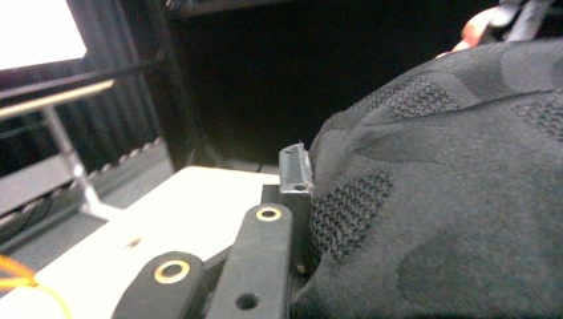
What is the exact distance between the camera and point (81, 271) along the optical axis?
16.53 inches

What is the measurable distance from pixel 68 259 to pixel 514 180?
563mm

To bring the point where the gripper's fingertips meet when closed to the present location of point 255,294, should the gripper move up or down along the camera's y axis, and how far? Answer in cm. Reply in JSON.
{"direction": "down", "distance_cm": 1.8}

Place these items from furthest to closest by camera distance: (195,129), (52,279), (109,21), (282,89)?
(109,21) > (195,129) > (282,89) > (52,279)

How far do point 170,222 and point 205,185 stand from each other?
0.122 meters

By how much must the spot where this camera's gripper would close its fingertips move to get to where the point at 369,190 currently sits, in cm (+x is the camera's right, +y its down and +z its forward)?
(1.0, 0.1, -4.4)

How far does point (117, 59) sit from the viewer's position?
2.020 metres

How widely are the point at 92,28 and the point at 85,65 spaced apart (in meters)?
0.247

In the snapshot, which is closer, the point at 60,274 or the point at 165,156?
the point at 60,274

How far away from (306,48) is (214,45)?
41.1 centimetres

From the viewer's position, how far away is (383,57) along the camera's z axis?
34.85 inches

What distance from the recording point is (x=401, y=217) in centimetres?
6.0

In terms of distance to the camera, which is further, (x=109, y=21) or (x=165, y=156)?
(x=165, y=156)

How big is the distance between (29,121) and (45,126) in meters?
0.076

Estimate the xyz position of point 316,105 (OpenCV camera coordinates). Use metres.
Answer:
(0.135, -0.199, 1.071)

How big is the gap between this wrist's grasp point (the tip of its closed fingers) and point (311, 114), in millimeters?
1009

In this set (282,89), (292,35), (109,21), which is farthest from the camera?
(109,21)

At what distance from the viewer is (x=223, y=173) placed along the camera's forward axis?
2.096ft

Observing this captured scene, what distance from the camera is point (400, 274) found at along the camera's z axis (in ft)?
0.182

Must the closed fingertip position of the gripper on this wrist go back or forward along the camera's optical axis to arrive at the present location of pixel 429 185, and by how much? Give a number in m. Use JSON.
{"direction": "back", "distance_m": 0.052}

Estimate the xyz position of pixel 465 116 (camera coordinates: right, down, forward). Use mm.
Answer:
(43, -10, 66)

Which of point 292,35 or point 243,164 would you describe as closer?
point 292,35

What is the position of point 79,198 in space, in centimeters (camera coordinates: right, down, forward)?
(-129.2, 25.4, 183.1)

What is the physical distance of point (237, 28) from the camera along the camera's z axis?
1.086 meters

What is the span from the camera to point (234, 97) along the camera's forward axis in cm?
125.4

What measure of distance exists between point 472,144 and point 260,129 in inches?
47.94

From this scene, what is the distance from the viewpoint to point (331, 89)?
1013 millimetres
